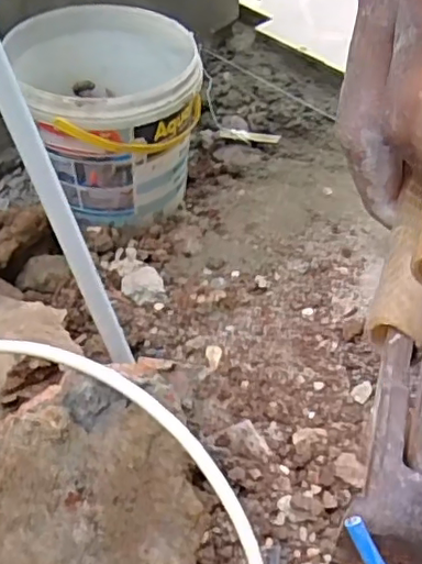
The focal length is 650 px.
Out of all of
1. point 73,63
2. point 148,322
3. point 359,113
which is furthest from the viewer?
point 73,63

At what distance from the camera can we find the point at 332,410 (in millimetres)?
580

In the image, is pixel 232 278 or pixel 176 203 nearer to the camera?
pixel 232 278

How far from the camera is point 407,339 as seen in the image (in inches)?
6.81

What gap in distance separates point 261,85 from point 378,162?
2.542ft

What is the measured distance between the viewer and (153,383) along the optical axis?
0.45 metres

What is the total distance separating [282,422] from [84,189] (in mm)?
332

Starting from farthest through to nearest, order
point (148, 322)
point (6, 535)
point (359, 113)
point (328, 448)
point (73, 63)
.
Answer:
1. point (73, 63)
2. point (148, 322)
3. point (328, 448)
4. point (6, 535)
5. point (359, 113)

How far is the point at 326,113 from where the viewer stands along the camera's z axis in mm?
898

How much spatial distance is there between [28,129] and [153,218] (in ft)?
1.05

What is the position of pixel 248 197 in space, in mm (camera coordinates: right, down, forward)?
(49, -107, 815)

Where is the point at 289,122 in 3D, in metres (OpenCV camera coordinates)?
(0.112, -0.226, 0.907)

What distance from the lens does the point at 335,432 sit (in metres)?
0.56

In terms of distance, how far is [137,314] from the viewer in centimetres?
66.9

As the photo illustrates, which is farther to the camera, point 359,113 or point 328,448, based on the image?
point 328,448

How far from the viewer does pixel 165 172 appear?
2.411 feet

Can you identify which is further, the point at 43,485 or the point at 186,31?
the point at 186,31

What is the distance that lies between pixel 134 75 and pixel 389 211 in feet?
2.17

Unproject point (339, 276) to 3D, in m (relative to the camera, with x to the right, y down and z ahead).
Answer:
(0.141, -0.006, 0.705)

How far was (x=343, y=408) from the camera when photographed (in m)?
0.58

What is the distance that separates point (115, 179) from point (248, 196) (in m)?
0.19

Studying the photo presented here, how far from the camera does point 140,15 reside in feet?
2.52

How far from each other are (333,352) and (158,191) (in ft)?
0.90
